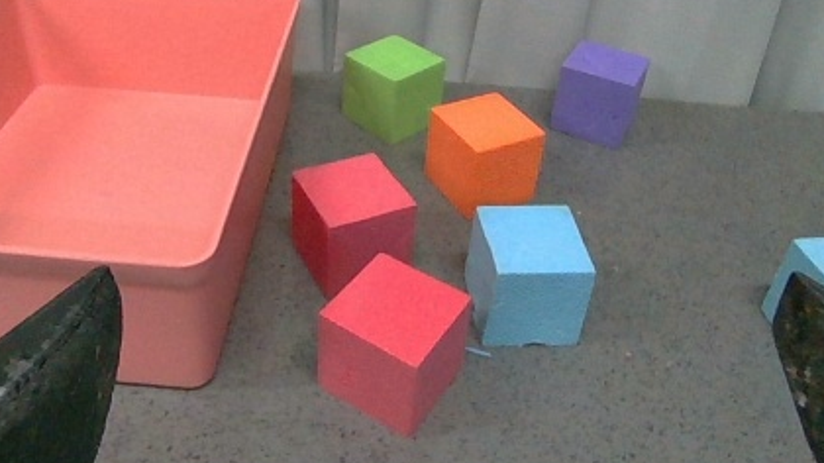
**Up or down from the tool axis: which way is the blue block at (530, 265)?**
The gripper should go down.

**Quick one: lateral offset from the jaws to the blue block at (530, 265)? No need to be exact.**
Best guess: 8 cm to the right.

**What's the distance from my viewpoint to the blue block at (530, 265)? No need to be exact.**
Somewhere near 44 cm.

